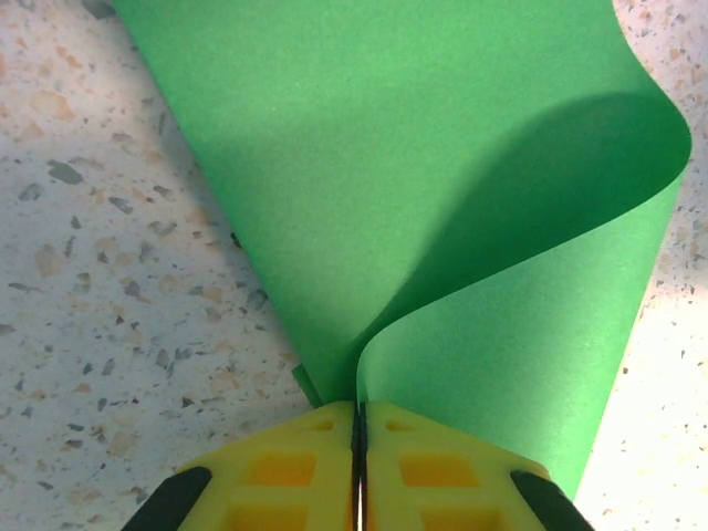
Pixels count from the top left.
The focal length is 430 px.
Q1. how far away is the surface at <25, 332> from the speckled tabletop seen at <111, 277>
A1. 0.6 inches

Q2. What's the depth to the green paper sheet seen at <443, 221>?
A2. 3.6 inches

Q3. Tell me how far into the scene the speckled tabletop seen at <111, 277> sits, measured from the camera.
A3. 2.9 inches

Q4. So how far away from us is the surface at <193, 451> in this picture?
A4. 3.3 inches

